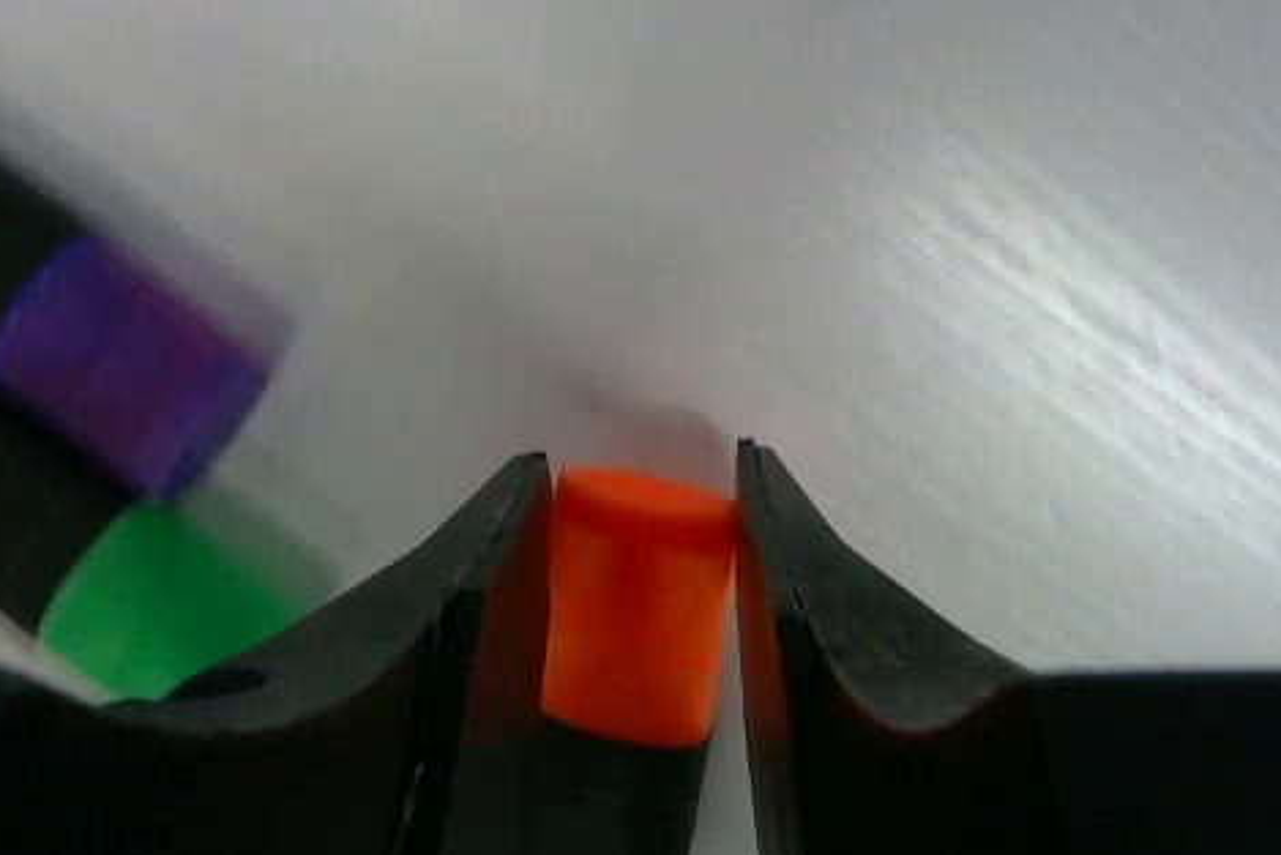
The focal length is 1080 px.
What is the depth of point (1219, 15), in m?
0.159
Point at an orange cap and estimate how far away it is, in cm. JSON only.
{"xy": [637, 542], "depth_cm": 13.9}
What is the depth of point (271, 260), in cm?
16.5
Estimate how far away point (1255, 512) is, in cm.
16.0
